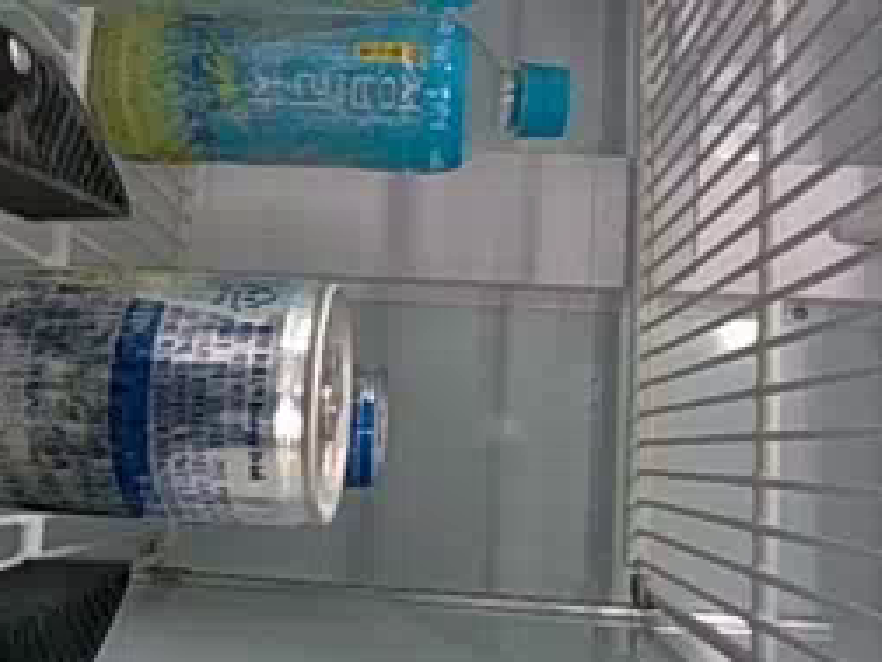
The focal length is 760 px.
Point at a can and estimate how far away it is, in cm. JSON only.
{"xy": [50, 390], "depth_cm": 14.3}
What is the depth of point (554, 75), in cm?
32.1
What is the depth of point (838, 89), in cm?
46.6
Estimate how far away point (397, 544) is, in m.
0.47
